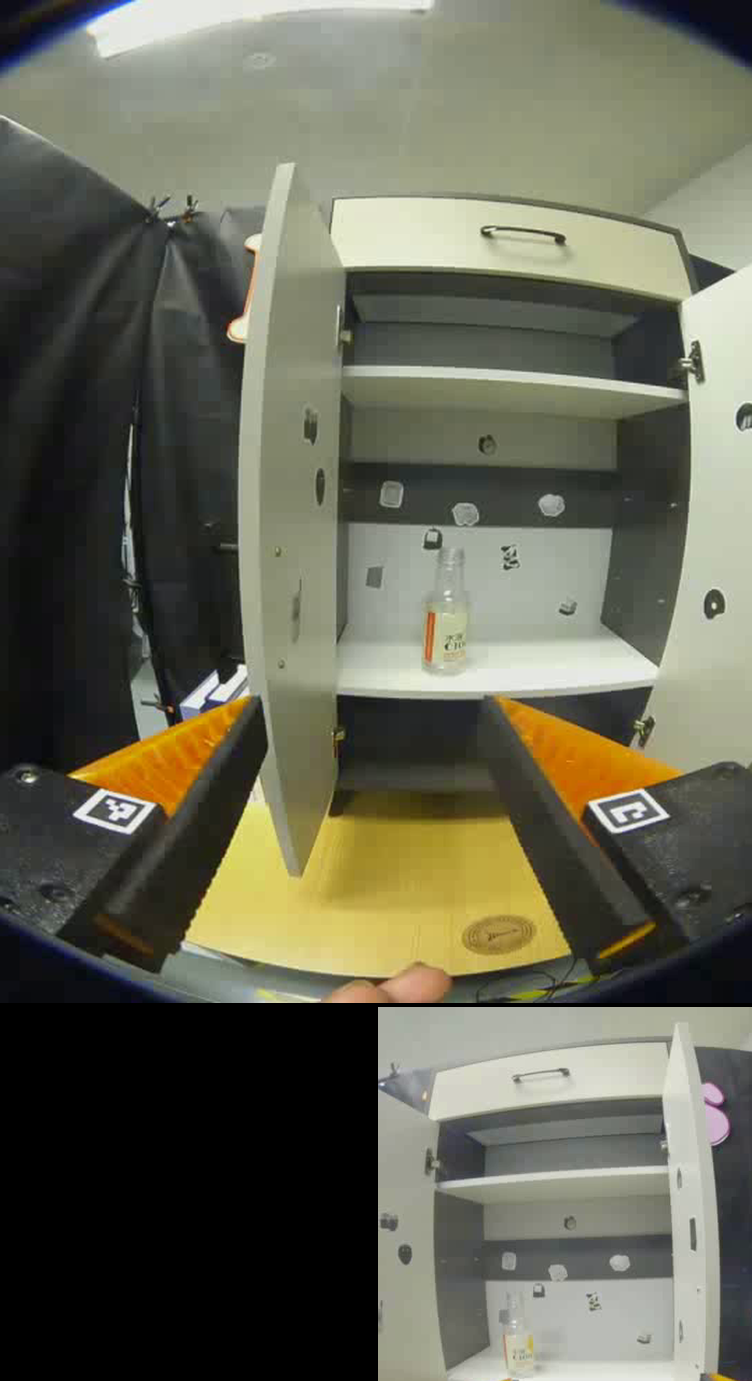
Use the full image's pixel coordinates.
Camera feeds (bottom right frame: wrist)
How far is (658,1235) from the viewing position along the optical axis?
839 mm

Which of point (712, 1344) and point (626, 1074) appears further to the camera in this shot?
point (626, 1074)

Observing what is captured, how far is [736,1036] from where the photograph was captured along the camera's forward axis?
2.440 meters

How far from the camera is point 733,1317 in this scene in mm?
840

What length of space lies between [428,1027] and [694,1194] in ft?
8.596

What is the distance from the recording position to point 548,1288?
0.876m

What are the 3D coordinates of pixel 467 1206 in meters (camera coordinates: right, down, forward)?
(-0.243, 0.032, 0.845)

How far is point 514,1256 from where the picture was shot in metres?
0.910

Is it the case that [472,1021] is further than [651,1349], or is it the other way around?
[472,1021]

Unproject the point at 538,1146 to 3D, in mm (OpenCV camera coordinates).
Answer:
(-75, -149, 947)

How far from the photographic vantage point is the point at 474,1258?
2.808ft

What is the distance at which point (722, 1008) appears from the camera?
211.8cm

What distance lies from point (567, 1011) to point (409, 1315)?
248.0cm

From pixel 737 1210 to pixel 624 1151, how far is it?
1.220ft

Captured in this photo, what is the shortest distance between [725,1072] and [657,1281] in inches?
30.65

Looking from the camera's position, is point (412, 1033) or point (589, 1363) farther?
point (412, 1033)

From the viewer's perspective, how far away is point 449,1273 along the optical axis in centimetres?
71.8

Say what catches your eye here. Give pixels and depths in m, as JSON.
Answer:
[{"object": "cabinet", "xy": [581, 1380], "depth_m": 0.624}]
